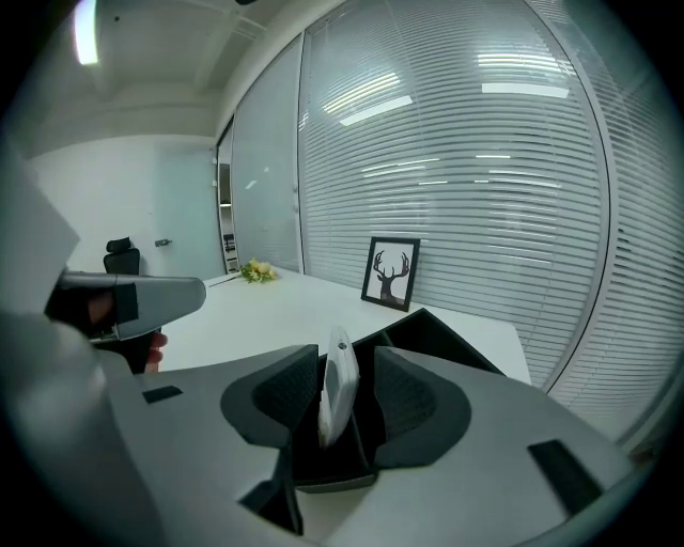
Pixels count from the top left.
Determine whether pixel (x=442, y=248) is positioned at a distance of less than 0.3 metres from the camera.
no
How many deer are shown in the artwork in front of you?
There is one deer in the artwork.
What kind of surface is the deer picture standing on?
It is standing on a white tabletop.
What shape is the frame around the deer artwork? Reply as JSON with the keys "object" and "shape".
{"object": "frame", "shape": "rectangular"}
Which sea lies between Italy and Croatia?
The Adriatic Sea
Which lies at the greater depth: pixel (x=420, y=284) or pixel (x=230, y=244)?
pixel (x=230, y=244)
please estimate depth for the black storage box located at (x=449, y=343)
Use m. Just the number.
0.146
